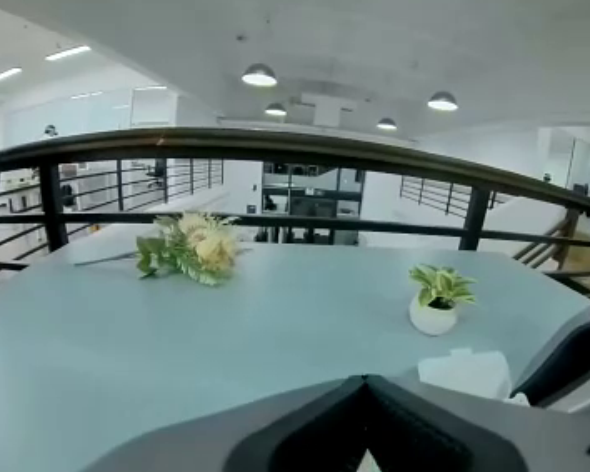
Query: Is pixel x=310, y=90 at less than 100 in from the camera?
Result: no
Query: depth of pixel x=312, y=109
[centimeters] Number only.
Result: 600
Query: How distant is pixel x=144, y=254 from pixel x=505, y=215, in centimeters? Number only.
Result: 295
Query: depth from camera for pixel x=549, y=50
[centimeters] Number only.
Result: 179
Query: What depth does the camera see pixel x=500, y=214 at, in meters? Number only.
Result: 2.05
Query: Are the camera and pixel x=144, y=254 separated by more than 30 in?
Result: no
